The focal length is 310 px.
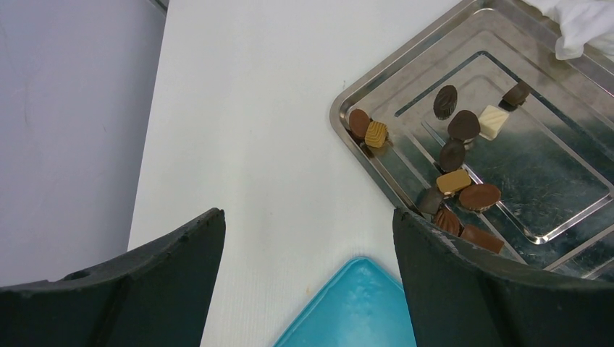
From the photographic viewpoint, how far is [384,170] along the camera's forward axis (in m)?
0.36

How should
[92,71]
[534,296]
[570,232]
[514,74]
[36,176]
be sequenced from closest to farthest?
[534,296] < [570,232] < [514,74] < [36,176] < [92,71]

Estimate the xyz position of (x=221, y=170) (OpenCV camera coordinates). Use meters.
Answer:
(-0.126, -0.006, 0.437)

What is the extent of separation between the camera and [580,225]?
0.952 feet

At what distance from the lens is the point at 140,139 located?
0.54 metres

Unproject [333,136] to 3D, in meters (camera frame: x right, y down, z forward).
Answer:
(0.027, -0.047, 0.395)

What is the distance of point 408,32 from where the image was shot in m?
0.40

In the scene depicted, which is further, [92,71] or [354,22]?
[92,71]

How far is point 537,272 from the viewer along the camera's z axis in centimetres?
7.3

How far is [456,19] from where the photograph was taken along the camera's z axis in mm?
379

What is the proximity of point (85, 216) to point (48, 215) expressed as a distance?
4.8cm

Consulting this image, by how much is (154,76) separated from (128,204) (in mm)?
240

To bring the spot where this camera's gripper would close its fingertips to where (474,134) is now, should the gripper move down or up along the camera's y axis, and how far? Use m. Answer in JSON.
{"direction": "up", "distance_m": 0.061}

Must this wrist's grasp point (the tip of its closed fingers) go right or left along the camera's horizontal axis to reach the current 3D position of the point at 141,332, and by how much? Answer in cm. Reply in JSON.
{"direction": "left", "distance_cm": 3.9}

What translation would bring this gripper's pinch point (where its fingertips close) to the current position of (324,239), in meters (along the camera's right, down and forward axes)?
(0.017, 0.057, 0.215)

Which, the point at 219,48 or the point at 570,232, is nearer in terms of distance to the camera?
the point at 570,232

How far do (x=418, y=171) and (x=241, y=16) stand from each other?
37.8 cm

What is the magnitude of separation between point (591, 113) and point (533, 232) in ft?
0.44

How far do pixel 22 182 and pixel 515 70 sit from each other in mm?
587

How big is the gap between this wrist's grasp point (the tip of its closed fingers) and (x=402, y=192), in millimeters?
224

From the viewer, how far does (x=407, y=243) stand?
0.406 feet

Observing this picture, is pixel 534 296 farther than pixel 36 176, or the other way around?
pixel 36 176

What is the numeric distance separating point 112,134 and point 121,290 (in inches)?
20.07

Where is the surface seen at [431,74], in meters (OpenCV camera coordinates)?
(0.144, -0.120, 0.375)

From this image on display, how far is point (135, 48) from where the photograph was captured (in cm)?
53.9

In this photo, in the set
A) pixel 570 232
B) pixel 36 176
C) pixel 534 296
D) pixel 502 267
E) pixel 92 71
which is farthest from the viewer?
pixel 92 71

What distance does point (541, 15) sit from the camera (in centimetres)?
34.1
